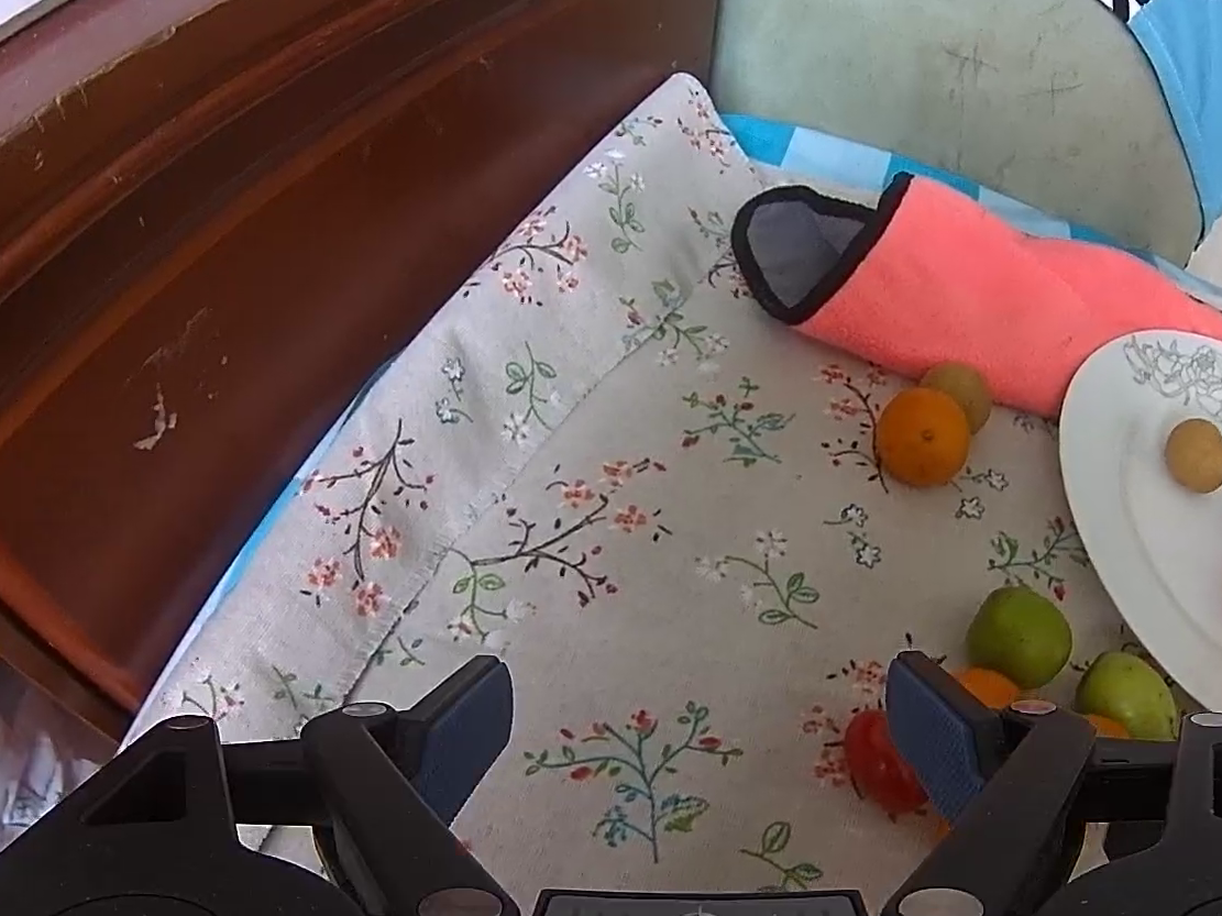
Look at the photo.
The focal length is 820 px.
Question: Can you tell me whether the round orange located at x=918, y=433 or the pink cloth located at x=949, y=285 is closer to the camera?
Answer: the round orange

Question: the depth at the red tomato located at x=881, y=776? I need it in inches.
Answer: 8.2 in

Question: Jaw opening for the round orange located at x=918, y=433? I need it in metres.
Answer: 0.034 m

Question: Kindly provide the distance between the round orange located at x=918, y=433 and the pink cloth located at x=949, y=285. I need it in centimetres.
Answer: 8.1 cm

